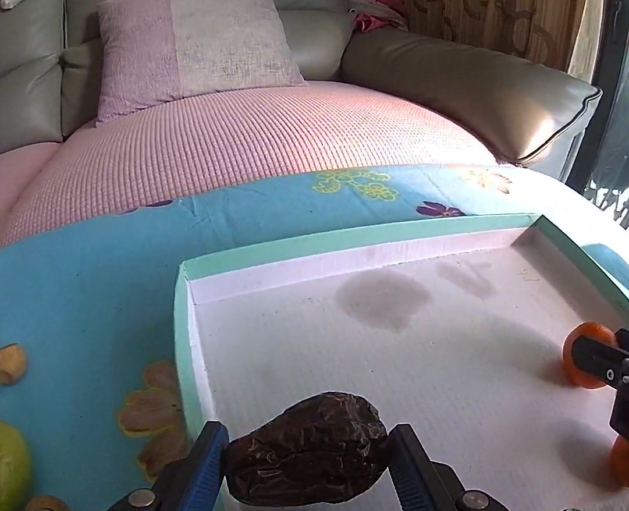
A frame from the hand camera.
I need to know which is nearer the camera, the white tray at pixel <415, 344> or the dark wrinkled date at pixel <307, 458>. the dark wrinkled date
Give the depth of the beige nut-like fruit at pixel <7, 365> relative to the camera. Round it. Write numbers in words. fourteen centimetres
how far apart the white tray at pixel <415, 344> and pixel <18, 171>
Round it. Write numbers in words. seventy-two centimetres
Which is nearer to the camera, would you say: pixel <213, 406> or the flowered blue cloth at pixel <77, 298>? pixel <213, 406>
How far would I have to move to get from the flowered blue cloth at pixel <77, 298> to the dark wrinkled date at pixel <307, 458> in a straight line? Round it. Write numbers in words. nineteen centimetres
